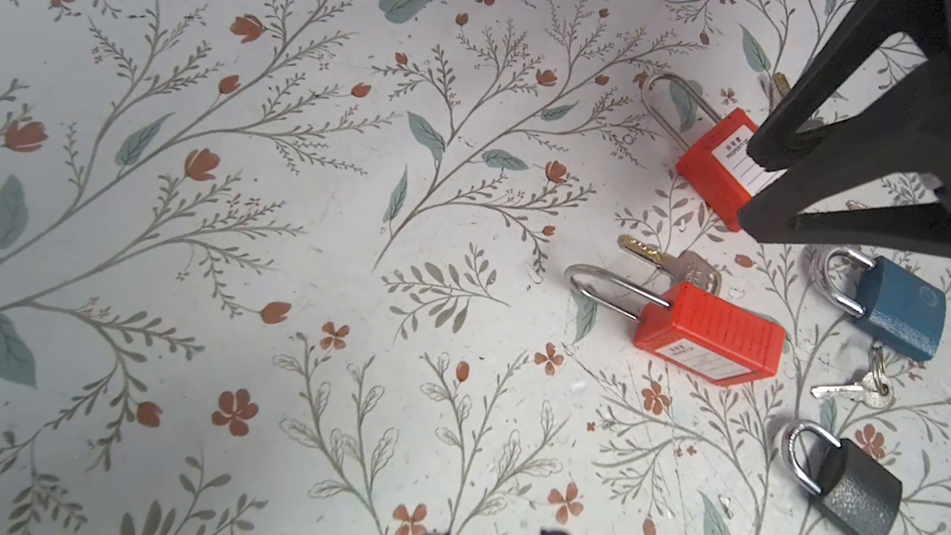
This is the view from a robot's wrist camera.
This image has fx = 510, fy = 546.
Q: Does the blue padlock at 897,305 measure under 15 mm across? (yes/no)
A: no
Q: Which way, right or left, should the key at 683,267 be shifted to be centred horizontally in the image?
A: left
Q: Horizontal direction for moving the key to the blue padlock at 897,305? (left/right)
A: right
Q: Left or right: which way does the labelled red padlock at 698,331 travel to reach the blue padlock at 897,305 in this shot?
A: right
